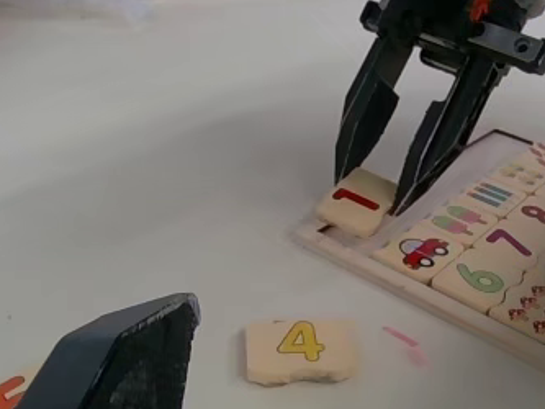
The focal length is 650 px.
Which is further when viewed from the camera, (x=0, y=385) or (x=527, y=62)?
(x=527, y=62)

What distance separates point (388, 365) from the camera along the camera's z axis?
0.701 feet

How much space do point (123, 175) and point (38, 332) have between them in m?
0.111

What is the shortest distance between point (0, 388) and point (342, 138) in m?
0.174

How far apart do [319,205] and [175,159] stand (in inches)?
3.29

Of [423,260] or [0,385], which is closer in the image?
[0,385]

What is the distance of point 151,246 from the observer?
0.267 m

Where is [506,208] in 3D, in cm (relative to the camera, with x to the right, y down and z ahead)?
(11.4, 0.2, 30.5)

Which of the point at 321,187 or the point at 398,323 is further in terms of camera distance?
the point at 321,187

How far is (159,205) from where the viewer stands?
0.294m

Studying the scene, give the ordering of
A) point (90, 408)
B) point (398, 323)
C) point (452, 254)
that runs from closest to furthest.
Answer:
point (90, 408)
point (398, 323)
point (452, 254)

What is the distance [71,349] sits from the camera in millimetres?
76

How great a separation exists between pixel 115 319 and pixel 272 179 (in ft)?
0.779

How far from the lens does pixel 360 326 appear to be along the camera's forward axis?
231 millimetres

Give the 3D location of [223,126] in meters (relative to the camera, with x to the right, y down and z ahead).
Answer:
(-0.027, -0.043, 0.372)

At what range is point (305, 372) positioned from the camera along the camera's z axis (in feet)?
0.678

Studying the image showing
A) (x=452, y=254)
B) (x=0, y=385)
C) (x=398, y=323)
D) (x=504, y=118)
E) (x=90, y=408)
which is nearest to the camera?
(x=90, y=408)

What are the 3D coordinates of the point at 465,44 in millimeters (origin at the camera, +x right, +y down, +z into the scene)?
(80, -66, 266)

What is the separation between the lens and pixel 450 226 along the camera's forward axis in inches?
11.31

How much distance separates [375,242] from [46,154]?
0.548 feet

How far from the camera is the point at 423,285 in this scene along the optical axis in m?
0.249

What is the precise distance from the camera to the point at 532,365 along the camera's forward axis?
21.6cm

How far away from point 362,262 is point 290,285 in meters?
0.033
